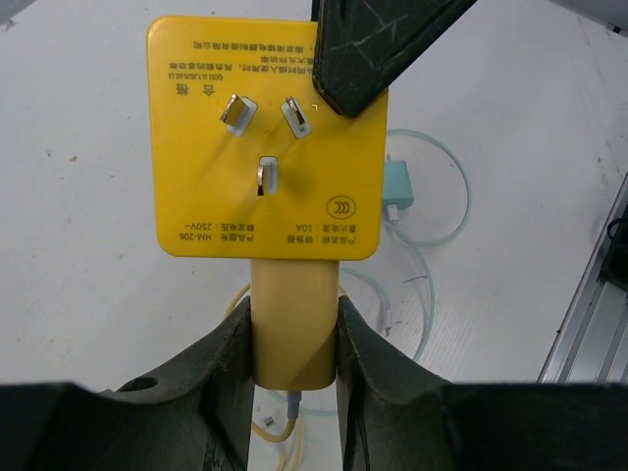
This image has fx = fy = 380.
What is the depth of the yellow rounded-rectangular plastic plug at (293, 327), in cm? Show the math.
True span ≈ 4.0 cm
Edge pixels: (292, 391), (295, 260)
Span in pixels = sqrt((295 - 292)^2 + (391 - 260)^2) = 131 px
Depth = focal length * true span / span in pixels = 380 * 4.0 / 131 = 11.6 cm
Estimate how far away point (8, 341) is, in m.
0.325
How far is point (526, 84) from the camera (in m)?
0.455
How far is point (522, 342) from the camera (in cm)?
34.4
